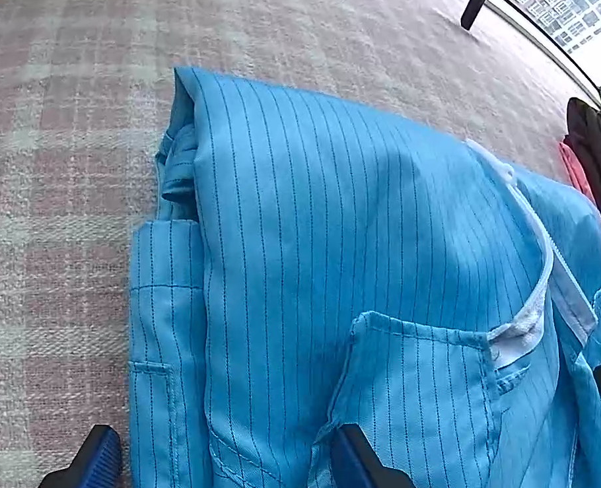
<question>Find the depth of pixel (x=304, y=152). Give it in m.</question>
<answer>0.112 m or so.</answer>
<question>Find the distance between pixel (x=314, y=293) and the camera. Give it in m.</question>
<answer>Depth: 0.106 m.</answer>
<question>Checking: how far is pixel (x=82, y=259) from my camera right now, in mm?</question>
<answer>Looks like 114 mm.</answer>
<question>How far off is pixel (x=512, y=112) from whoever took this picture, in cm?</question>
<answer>Its depth is about 32.4 cm.</answer>
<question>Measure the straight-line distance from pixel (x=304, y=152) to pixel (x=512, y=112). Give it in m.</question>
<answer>Looks like 0.304 m.</answer>
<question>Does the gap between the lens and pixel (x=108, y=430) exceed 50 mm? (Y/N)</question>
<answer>Y</answer>
